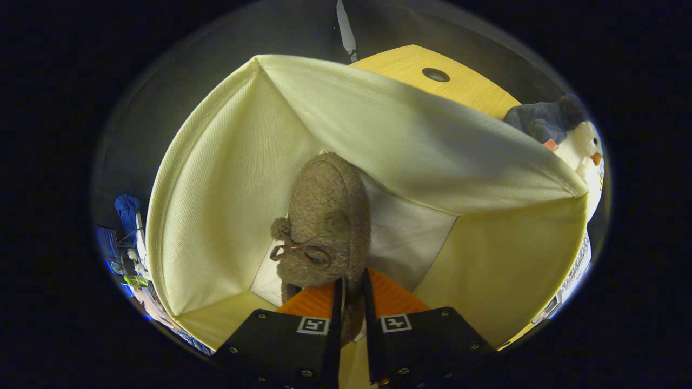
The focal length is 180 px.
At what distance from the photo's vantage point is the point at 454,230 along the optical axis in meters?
0.186

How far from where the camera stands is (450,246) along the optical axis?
0.576 feet

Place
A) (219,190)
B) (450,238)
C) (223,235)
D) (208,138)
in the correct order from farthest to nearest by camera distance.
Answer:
(450,238) → (223,235) → (219,190) → (208,138)

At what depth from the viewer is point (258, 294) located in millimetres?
220

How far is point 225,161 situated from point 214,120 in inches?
1.38

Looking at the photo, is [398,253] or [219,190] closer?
[219,190]

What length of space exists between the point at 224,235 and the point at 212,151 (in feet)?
0.290

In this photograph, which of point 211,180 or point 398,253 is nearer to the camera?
point 211,180

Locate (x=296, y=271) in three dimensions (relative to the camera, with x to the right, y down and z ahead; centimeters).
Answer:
(-3.8, 5.5, 11.0)

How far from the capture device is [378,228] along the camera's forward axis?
0.689 ft

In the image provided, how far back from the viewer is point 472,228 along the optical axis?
14.8 cm

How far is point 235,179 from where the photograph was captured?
0.367 feet

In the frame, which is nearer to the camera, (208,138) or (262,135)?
(208,138)

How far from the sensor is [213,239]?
11.3 centimetres

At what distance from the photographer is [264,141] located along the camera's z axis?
117mm

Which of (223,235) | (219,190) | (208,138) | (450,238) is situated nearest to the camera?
(208,138)

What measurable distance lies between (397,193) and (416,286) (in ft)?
0.460

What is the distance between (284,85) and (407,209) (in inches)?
7.55

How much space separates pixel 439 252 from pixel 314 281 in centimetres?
16.2

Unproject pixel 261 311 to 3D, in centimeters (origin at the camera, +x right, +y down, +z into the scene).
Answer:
(-4.4, 6.1, 6.2)

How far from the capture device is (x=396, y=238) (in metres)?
0.206

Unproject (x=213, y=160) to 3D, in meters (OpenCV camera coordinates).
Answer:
(-0.087, -0.029, 0.083)

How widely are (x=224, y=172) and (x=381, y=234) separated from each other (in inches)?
7.09
